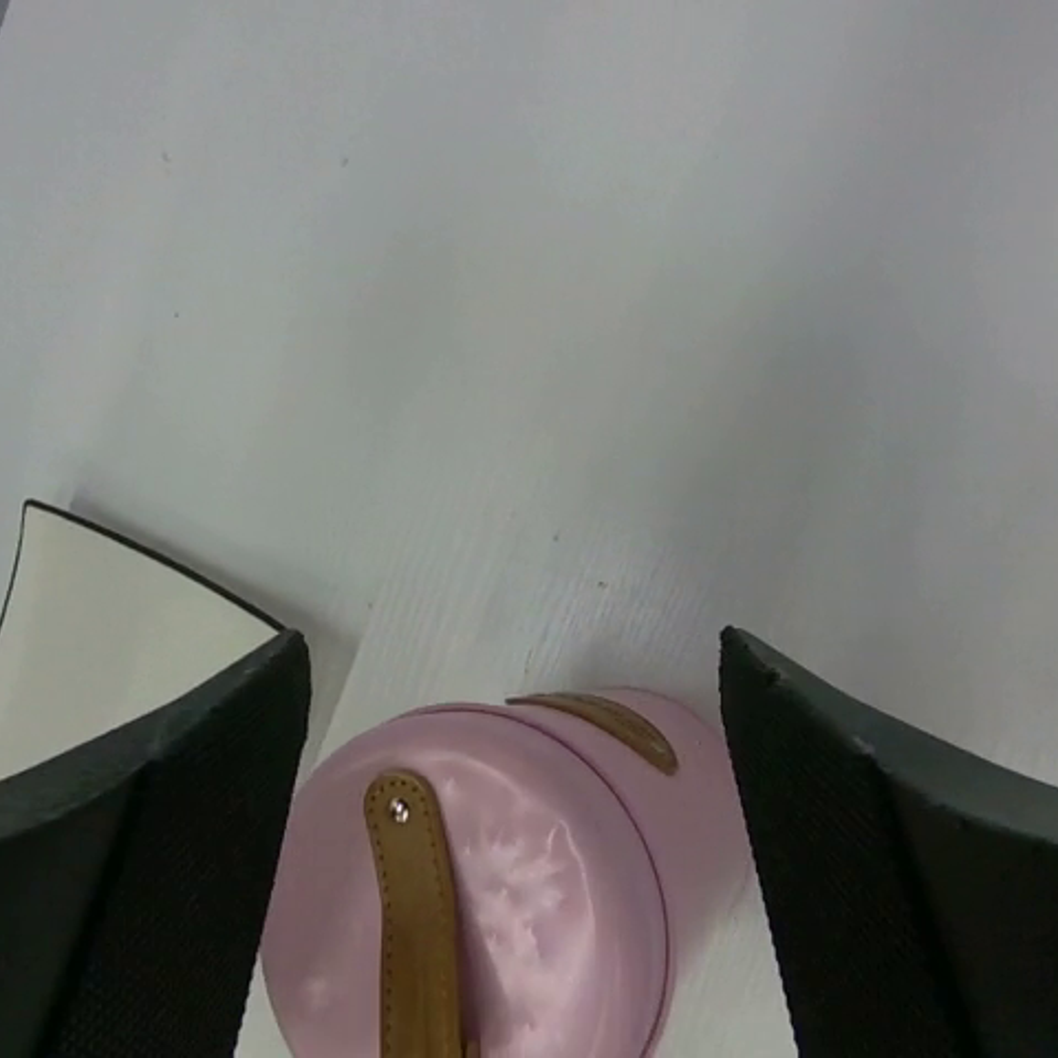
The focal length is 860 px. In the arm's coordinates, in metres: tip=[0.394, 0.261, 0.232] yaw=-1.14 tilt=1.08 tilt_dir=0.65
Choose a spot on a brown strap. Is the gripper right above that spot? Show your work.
Brown strap: at (419, 992)
Going straight down, the gripper lands at: (716, 667)
Offset right in the image: about -0.041 m
Offset up in the image: about -0.075 m
Image right, in the arm's axes = (cos(yaw), sin(yaw)) = (cos(-1.14), sin(-1.14)) = (0.418, -0.909)
Image up, in the arm's axes = (-sin(yaw), cos(yaw)) = (0.909, 0.418)
Move = offset right * image right + offset up * image up = -0.041 * (0.418, -0.909) + (-0.075) * (0.909, 0.418) = (-0.085, 0.006) m
Target = tip + move = (0.394, 0.261) + (-0.085, 0.006) = (0.309, 0.267) m
Length of the move = sqrt((-0.085)^2 + 0.006^2) = 0.085 m
Lined up (within 0.02 m)? 0.085 >= 0.02, so no
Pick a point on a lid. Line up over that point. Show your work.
Lid: at (560, 920)
Going straight down, the gripper lands at: (716, 667)
Offset right in the image: about -0.010 m
Offset up in the image: about -0.058 m
Image right, in the arm's axes = (cos(yaw), sin(yaw)) = (cos(-1.14), sin(-1.14)) = (0.418, -0.909)
Image up, in the arm's axes = (-sin(yaw), cos(yaw)) = (0.909, 0.418)
Move = offset right * image right + offset up * image up = -0.010 * (0.418, -0.909) + (-0.058) * (0.909, 0.418) = (-0.057, -0.015) m
Target = tip + move = (0.394, 0.261) + (-0.057, -0.015) = (0.337, 0.246) m
Length of the move = sqrt((-0.057)^2 + (-0.015)^2) = 0.059 m
Lined up to begin with (within 0.02 m)? 0.059 >= 0.02, so no
